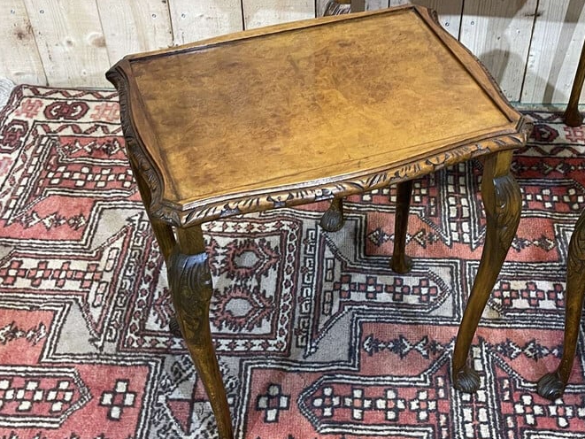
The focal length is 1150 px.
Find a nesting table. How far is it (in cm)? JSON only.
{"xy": [309, 147], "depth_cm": 142.9}
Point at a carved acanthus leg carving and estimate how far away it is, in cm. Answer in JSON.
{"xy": [199, 333], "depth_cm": 146.0}
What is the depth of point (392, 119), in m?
1.463
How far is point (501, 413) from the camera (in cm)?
169.6
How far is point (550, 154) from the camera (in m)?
2.173
